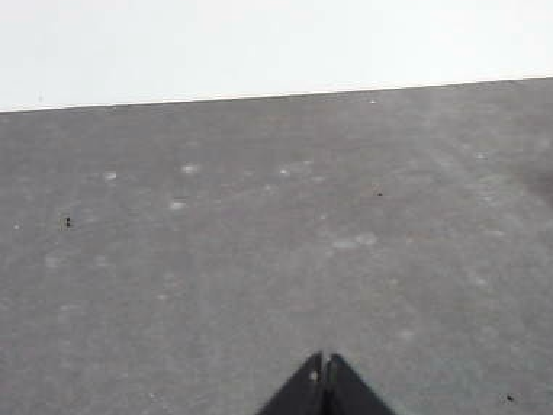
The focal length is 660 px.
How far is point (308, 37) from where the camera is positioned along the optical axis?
2.454 ft

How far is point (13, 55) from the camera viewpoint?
27.42 inches

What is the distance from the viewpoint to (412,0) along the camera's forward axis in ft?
2.481

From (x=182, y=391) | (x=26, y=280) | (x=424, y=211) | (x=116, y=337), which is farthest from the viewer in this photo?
(x=424, y=211)

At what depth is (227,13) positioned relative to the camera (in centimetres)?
72.1

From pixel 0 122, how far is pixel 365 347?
19.25 inches

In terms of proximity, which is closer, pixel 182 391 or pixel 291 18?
pixel 182 391

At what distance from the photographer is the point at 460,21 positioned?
0.778 m

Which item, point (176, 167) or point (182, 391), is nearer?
point (182, 391)

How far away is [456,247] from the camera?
17.43 inches

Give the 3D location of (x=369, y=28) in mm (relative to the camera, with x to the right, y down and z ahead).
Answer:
(106, -204, 758)

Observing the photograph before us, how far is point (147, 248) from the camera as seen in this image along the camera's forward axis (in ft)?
1.467

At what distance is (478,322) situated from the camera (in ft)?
1.193

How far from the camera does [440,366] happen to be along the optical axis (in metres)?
0.331

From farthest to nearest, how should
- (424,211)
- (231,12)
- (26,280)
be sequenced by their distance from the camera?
(231,12)
(424,211)
(26,280)

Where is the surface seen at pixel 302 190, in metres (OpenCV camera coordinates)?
(0.021, -0.013, 0.530)

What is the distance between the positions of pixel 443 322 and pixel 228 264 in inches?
5.63

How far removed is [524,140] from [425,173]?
138 millimetres

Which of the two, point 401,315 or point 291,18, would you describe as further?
point 291,18

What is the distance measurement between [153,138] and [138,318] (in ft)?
0.975

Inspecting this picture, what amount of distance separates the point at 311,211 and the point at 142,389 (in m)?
0.216

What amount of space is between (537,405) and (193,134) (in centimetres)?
43.4

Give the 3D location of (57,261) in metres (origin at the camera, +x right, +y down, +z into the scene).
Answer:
(-0.140, 0.035, 0.435)
